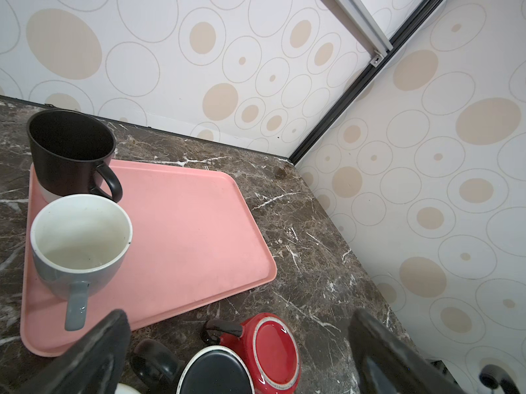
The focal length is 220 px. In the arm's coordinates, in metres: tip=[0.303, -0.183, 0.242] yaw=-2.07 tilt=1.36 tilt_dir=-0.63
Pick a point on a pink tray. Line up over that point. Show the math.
Pink tray: at (199, 256)
Spot straight below the gripper: below the picture
Error right in the picture ≈ 0.060 m
Error up in the picture ≈ 0.185 m
Picture right, in the arm's axes = (cos(yaw), sin(yaw)) = (cos(-2.07), sin(-2.07)) = (-0.479, -0.878)
Picture up, in the arm's axes = (-sin(yaw), cos(yaw)) = (0.878, -0.479)
Move = error right * picture right + error up * picture up = 0.060 * (-0.479, -0.878) + 0.185 * (0.878, -0.479) = (0.134, -0.141) m
Target = tip + move = (0.303, -0.183) + (0.134, -0.141) = (0.437, -0.324) m
Distance to move = sqrt(0.134^2 + (-0.141)^2) = 0.195 m
Already lined up (within 0.02 m)? 0.195 >= 0.02, so no
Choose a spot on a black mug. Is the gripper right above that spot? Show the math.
Black mug: at (72, 142)
Spot straight below the gripper: below the picture
Error right in the picture ≈ -0.171 m
Error up in the picture ≈ 0.240 m
Picture right, in the arm's axes = (cos(yaw), sin(yaw)) = (cos(-2.07), sin(-2.07)) = (-0.479, -0.878)
Picture up, in the arm's axes = (-sin(yaw), cos(yaw)) = (0.878, -0.479)
Move = error right * picture right + error up * picture up = -0.171 * (-0.479, -0.878) + 0.240 * (0.878, -0.479) = (0.293, 0.035) m
Target = tip + move = (0.303, -0.183) + (0.293, 0.035) = (0.596, -0.148) m
Distance to move = sqrt(0.293^2 + 0.035^2) = 0.295 m
Lined up (within 0.02 m)? 0.295 >= 0.02, so no
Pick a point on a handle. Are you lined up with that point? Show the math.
Handle: at (79, 294)
Spot straight below the gripper: below the picture
Error right in the picture ≈ -0.073 m
Error up in the picture ≈ 0.052 m
Picture right, in the arm's axes = (cos(yaw), sin(yaw)) = (cos(-2.07), sin(-2.07)) = (-0.479, -0.878)
Picture up, in the arm's axes = (-sin(yaw), cos(yaw)) = (0.878, -0.479)
Move = error right * picture right + error up * picture up = -0.073 * (-0.479, -0.878) + 0.052 * (0.878, -0.479) = (0.081, 0.039) m
Target = tip + move = (0.303, -0.183) + (0.081, 0.039) = (0.384, -0.144) m
Distance to move = sqrt(0.081^2 + 0.039^2) = 0.090 m
Lined up (within 0.02 m)? 0.090 >= 0.02, so no
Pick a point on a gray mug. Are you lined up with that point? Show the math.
Gray mug: at (81, 230)
Spot straight below the gripper: below the picture
Error right in the picture ≈ -0.106 m
Error up in the picture ≈ 0.129 m
Picture right, in the arm's axes = (cos(yaw), sin(yaw)) = (cos(-2.07), sin(-2.07)) = (-0.479, -0.878)
Picture up, in the arm's axes = (-sin(yaw), cos(yaw)) = (0.878, -0.479)
Move = error right * picture right + error up * picture up = -0.106 * (-0.479, -0.878) + 0.129 * (0.878, -0.479) = (0.164, 0.031) m
Target = tip + move = (0.303, -0.183) + (0.164, 0.031) = (0.467, -0.152) m
Distance to move = sqrt(0.164^2 + 0.031^2) = 0.167 m
Lined up (within 0.02 m)? 0.167 >= 0.02, so no
